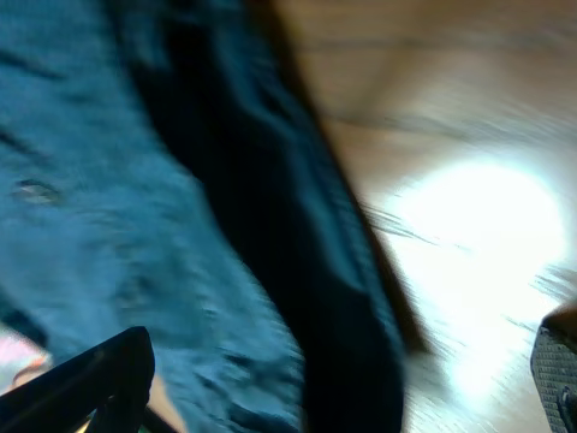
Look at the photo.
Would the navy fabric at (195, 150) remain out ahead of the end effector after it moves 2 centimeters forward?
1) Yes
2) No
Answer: 1) Yes
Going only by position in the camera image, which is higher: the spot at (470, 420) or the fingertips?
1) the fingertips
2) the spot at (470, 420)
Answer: 1) the fingertips
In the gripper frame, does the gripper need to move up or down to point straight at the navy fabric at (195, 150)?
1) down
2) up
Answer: 2) up
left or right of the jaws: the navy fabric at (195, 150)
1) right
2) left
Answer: 2) left
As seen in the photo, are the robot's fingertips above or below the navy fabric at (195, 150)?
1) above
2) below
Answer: 2) below
